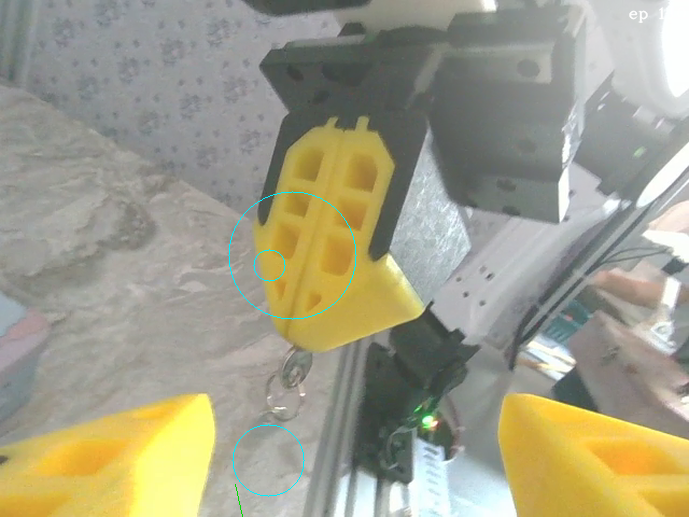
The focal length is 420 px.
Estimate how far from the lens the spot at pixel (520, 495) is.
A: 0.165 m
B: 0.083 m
B: 0.083 m
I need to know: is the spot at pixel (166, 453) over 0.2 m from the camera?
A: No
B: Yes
A: No
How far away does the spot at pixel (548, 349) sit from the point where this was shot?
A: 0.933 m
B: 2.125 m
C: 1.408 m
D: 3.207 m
A: 0.933 m
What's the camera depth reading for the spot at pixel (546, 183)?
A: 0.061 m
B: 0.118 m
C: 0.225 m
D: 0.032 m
B: 0.118 m
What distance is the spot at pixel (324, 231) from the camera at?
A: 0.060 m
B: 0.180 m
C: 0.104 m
C: 0.104 m
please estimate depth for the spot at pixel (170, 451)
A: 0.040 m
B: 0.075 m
B: 0.075 m
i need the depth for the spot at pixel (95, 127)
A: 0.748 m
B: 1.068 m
A: 0.748 m
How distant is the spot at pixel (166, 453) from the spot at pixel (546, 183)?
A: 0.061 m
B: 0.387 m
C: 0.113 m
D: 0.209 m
C: 0.113 m
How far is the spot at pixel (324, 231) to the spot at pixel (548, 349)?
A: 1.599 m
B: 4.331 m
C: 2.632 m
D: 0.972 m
D: 0.972 m
